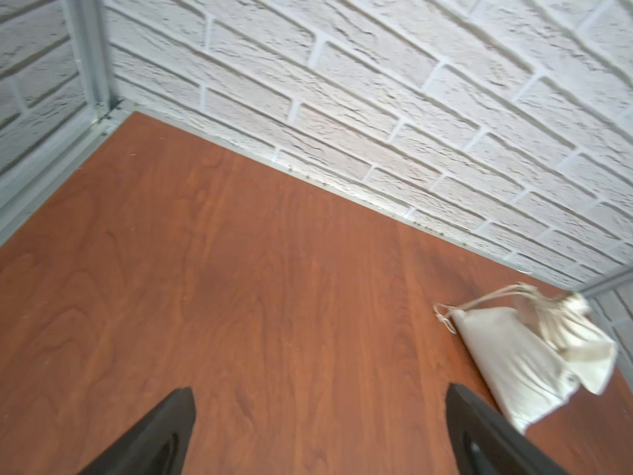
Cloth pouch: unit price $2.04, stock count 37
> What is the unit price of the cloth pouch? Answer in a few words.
$2.04 each
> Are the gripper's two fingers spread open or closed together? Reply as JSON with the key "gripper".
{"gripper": "open"}
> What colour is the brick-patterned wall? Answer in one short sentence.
The brick-patterned wall is white.
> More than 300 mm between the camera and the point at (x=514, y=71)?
yep
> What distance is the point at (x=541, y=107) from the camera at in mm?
422
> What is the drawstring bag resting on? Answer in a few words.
a wood-grain tabletop
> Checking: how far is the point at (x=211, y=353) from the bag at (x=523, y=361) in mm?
422
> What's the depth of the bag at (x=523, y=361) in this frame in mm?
371
